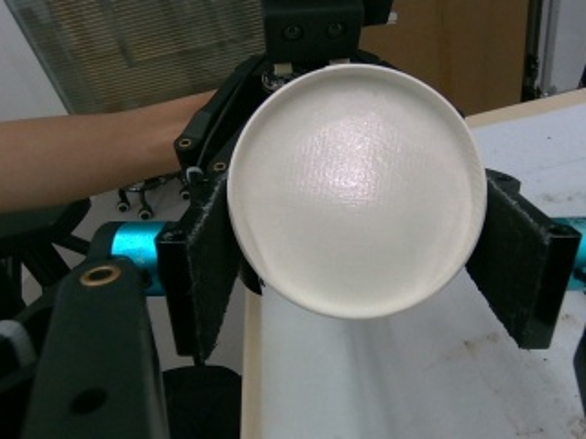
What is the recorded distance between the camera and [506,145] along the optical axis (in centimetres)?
45.6

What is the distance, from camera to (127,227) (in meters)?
0.090

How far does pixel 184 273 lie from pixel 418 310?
250 millimetres

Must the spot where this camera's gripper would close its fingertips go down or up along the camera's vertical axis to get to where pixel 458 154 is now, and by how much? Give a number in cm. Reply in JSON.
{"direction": "up", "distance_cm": 2.2}

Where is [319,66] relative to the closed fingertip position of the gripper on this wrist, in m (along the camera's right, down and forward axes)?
(-0.004, -0.077, 0.071)

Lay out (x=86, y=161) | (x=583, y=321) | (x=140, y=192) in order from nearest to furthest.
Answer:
1. (x=583, y=321)
2. (x=86, y=161)
3. (x=140, y=192)

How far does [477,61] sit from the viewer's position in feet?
5.820

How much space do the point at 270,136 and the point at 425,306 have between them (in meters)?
0.238

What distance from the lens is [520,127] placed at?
0.486 meters

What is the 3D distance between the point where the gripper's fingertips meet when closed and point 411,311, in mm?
203

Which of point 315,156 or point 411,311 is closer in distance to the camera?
point 315,156

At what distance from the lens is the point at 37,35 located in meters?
2.029

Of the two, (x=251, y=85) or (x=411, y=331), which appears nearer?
(x=251, y=85)

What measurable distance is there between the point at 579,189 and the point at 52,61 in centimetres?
242.7

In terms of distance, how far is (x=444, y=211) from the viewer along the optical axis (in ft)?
0.296

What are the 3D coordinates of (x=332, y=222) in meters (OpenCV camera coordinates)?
(0.009, 0.001, 0.092)

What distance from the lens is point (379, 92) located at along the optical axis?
9.3cm

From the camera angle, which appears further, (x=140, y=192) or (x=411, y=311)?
(x=140, y=192)

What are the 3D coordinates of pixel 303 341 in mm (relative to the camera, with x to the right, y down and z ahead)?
(8, 90, 295)

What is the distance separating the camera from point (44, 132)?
1.171 feet

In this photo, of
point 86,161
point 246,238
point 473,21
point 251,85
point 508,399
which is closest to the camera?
point 246,238

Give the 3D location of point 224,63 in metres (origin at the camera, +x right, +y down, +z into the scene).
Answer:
(-0.364, -0.840, 2.157)

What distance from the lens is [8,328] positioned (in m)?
0.070

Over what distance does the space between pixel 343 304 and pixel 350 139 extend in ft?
0.126

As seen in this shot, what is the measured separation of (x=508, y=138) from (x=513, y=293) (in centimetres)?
46.0

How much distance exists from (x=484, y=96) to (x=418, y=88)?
2087 millimetres

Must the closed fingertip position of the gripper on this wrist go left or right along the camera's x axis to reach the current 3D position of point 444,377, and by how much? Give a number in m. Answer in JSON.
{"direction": "right", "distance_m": 0.078}
